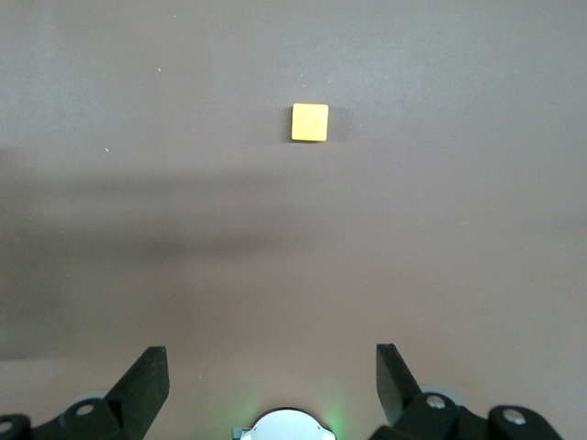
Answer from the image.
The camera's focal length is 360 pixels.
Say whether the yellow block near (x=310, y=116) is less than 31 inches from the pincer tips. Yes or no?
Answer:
Yes.
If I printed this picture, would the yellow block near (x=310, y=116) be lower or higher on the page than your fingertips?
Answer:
Higher.
